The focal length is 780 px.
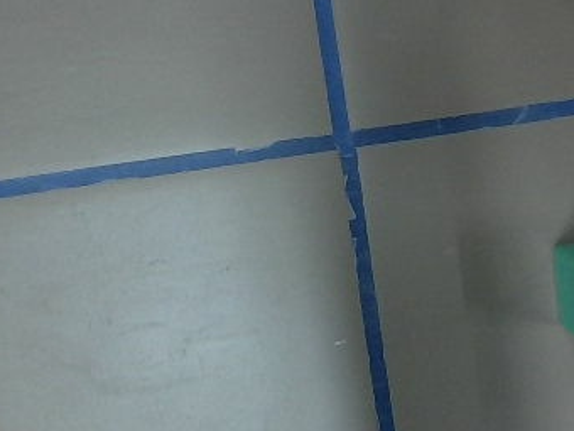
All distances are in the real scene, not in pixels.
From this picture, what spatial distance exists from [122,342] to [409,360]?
169 millimetres

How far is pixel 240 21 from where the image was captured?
43.8 centimetres

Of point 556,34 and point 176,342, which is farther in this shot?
point 176,342

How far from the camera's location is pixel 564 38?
436 mm

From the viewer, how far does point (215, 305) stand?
0.46 m

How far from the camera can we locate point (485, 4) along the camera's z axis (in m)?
0.43

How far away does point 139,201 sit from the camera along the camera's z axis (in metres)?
0.45

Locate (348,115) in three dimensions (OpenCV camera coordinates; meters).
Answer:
(0.035, -0.057, 0.444)

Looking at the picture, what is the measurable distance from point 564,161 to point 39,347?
0.32 metres

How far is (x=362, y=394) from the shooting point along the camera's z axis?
0.47 m

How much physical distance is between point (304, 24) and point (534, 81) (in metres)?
0.14

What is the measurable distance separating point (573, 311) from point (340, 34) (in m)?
0.20

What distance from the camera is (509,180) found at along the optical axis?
0.45 metres

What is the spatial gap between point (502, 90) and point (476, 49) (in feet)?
0.09

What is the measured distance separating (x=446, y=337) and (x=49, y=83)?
0.27 metres

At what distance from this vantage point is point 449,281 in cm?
45.7

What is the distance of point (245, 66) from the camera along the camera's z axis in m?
0.44

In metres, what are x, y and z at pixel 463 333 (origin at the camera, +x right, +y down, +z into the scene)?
(0.105, 0.070, 0.461)

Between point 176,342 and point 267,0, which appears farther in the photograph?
point 176,342

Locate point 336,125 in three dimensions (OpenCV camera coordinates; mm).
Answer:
(28, -51, 445)
